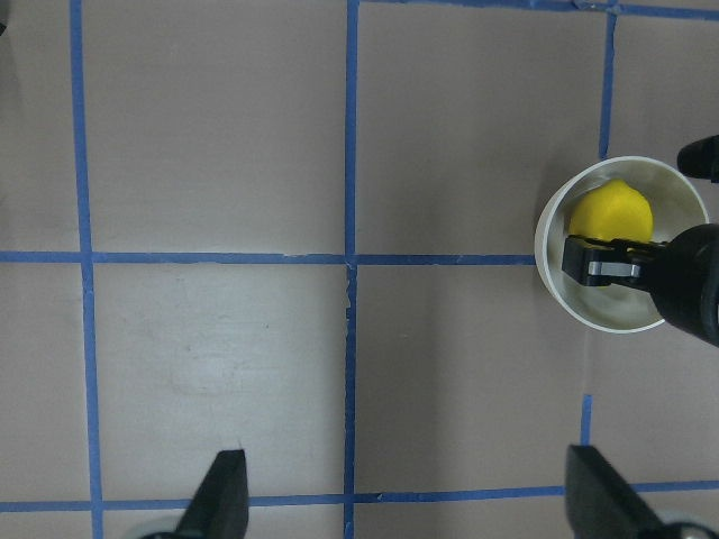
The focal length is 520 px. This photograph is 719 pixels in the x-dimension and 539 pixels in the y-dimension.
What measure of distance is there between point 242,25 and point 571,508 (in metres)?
0.447

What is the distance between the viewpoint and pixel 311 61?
1.506ft

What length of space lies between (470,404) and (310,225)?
23.3 centimetres

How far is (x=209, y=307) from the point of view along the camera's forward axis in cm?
48.2

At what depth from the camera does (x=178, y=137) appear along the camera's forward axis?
461 millimetres

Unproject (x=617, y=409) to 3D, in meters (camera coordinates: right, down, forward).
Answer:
(0.254, 0.137, 0.519)

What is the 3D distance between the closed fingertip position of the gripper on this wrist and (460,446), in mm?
382

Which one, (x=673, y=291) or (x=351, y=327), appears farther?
(x=351, y=327)

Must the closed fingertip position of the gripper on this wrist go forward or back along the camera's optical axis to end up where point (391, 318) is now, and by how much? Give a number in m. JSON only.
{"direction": "forward", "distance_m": 0.334}

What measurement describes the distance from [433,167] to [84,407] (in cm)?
39.4

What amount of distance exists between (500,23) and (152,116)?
0.319 metres

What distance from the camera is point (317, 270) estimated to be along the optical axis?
0.484m

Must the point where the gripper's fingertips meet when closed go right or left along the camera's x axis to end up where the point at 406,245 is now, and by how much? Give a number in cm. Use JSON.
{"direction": "right", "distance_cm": 2.8}

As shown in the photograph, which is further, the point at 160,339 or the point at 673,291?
the point at 160,339

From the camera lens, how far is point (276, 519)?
51.3 cm

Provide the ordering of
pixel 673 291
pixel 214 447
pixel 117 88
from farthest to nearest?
1. pixel 214 447
2. pixel 117 88
3. pixel 673 291

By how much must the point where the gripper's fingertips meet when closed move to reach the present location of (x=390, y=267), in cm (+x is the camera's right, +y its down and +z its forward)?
(1.4, -6.1, 32.7)

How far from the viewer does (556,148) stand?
0.482 metres

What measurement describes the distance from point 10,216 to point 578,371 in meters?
0.546

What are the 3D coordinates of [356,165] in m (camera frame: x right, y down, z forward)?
(-0.005, -0.096, 0.473)

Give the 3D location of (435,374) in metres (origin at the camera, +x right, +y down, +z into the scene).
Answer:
(0.070, 0.099, 0.503)

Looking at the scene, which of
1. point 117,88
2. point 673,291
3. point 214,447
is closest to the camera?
point 673,291

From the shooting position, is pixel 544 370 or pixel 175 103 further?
pixel 544 370

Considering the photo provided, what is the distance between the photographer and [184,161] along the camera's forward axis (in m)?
0.464

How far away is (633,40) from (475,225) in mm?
219

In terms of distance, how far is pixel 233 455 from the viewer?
0.463ft

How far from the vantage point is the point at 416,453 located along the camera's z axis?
1.682 ft
